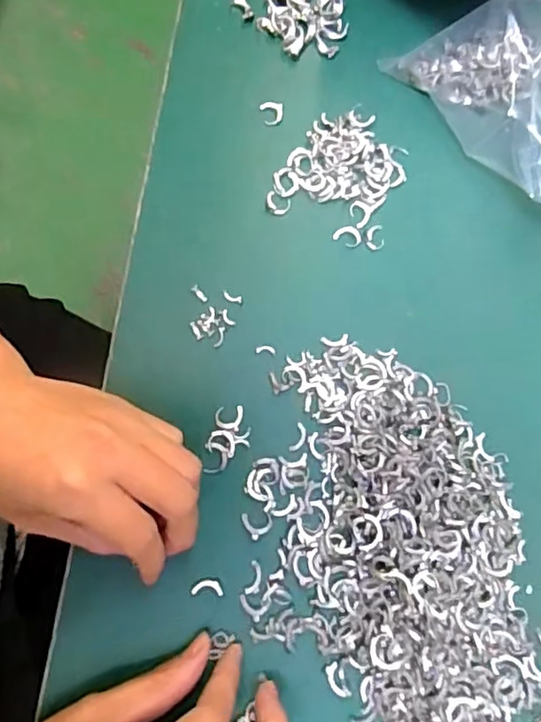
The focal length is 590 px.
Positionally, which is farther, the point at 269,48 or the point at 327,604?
the point at 269,48

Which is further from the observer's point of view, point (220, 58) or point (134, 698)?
point (220, 58)

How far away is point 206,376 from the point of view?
31.0cm

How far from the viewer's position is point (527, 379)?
0.32 metres

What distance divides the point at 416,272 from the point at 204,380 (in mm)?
129

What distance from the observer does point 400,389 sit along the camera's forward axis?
0.31m

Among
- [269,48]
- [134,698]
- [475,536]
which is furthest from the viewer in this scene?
[269,48]

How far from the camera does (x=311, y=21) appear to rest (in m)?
0.33

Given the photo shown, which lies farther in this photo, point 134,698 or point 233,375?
point 233,375

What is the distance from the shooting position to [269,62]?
13.13 inches

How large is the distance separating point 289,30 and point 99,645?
340 mm

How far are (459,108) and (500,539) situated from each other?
23.3 centimetres

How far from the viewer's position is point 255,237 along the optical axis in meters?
0.32

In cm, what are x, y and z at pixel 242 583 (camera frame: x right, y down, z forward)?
(-1.3, 10.1, 30.0)

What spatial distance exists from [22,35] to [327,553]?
4.086 ft

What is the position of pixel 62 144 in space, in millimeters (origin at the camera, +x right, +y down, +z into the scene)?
(-410, -431, 1111)

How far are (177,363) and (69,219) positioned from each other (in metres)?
0.90

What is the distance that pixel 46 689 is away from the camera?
0.29 m

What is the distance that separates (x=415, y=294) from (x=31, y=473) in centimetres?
20.6

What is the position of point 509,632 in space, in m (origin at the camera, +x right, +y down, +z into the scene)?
(0.112, 0.122, 0.300)

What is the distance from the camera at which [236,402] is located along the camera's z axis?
1.016ft

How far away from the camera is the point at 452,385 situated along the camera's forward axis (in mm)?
314

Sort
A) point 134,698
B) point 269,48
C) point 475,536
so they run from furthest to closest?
point 269,48, point 475,536, point 134,698
